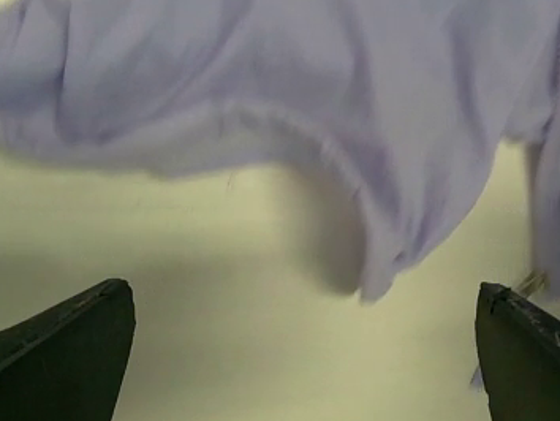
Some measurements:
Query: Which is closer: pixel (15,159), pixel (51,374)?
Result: pixel (51,374)
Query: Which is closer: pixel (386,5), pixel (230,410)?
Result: pixel (386,5)
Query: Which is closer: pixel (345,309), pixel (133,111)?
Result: pixel (133,111)
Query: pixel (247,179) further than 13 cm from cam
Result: Yes
